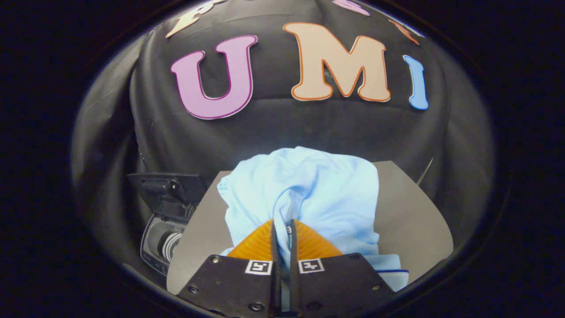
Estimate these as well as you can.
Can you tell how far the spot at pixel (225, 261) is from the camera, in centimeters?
6.2cm

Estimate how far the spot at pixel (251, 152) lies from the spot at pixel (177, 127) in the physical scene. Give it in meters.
0.309m

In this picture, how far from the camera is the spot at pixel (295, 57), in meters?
0.263m

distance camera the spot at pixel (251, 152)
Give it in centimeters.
45.2cm

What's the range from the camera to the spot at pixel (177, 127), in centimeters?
39.7cm

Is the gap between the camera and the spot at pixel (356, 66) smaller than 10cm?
no

